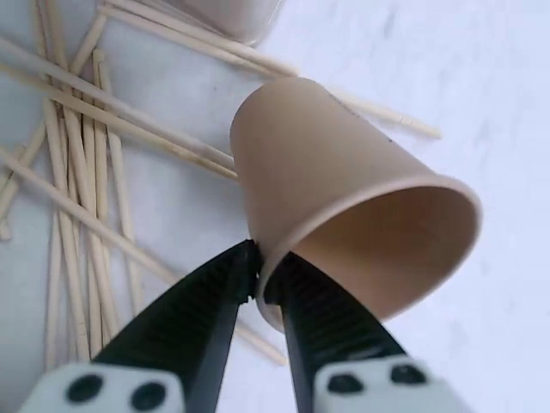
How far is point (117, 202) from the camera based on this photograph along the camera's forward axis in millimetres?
209

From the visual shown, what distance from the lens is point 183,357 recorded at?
0.277 feet

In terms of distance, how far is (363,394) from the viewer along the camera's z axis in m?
0.07

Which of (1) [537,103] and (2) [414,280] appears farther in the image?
(1) [537,103]

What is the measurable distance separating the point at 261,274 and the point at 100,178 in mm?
128

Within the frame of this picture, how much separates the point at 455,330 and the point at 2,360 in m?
0.25

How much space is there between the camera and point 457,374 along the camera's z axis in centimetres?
22.3

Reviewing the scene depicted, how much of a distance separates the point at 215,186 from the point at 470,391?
0.613 ft

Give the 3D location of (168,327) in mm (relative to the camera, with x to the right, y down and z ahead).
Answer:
(-27, 29, 94)

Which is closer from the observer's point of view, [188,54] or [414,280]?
[414,280]

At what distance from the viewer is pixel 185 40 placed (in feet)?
0.68

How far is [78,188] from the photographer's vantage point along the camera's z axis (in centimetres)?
20.5

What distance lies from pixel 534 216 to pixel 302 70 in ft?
0.52

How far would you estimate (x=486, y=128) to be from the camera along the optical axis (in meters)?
0.22

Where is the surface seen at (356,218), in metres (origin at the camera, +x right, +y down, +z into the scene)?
(0.034, 0.005, 0.180)

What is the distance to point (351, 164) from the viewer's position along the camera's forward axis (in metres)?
0.12

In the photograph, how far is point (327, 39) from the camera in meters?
0.22

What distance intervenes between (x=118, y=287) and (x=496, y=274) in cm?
21.2

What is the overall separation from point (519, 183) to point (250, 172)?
16.7 cm

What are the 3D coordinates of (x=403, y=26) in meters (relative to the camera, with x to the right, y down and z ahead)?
(0.068, -0.102, 0.219)

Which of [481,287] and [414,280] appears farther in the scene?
[481,287]
